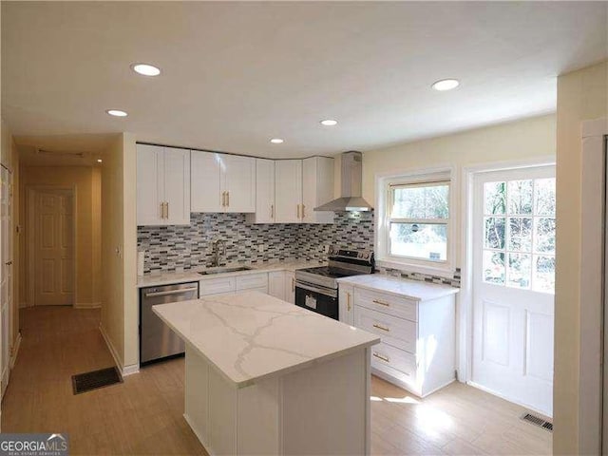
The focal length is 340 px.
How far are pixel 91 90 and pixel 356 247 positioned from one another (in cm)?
311

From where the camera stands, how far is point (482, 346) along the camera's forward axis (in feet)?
10.2

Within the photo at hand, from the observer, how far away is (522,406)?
9.21 ft

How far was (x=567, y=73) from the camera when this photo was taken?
1.83m

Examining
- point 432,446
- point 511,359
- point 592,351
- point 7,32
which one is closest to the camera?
point 7,32

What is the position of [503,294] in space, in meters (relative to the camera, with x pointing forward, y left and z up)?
(2.96, -1.72, -0.57)

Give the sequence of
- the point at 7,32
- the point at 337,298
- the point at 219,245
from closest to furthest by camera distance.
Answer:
1. the point at 7,32
2. the point at 337,298
3. the point at 219,245

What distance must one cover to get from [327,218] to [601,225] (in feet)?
10.0

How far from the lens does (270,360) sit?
1.49 meters

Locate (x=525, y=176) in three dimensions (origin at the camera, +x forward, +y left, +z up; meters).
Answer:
(2.81, -1.81, 0.42)

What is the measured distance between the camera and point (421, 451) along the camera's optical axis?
225cm

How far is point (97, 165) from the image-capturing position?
550 centimetres

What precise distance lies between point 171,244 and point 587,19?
13.4ft

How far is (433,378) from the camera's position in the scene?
303 centimetres

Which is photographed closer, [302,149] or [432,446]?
[432,446]

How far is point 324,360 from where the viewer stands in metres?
1.55

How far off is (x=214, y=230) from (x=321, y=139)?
2.00 meters

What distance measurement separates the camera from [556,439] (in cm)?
185

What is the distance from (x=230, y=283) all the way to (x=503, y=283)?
2.79 m

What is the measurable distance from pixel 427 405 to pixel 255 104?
8.86ft

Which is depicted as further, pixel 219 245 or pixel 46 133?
pixel 219 245

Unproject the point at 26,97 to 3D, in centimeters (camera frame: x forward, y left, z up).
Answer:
(223, 180, 85)
